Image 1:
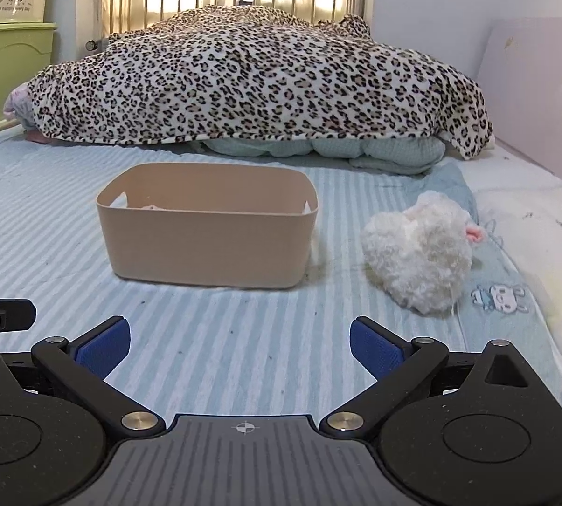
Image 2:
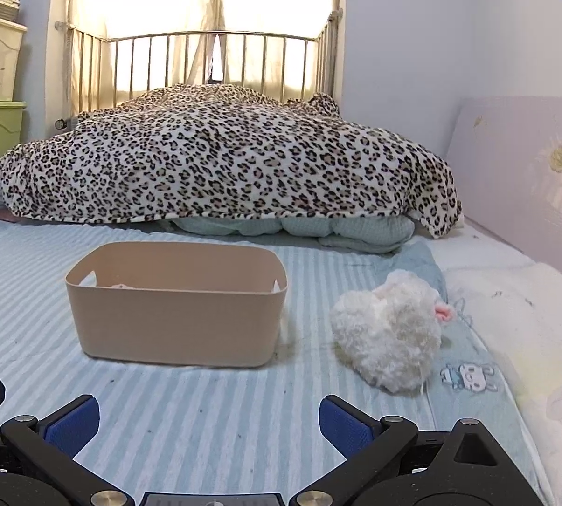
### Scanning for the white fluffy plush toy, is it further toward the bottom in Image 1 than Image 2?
No.

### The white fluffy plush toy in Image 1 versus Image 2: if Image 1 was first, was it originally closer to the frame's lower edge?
No.

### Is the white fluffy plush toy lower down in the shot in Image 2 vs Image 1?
Yes.

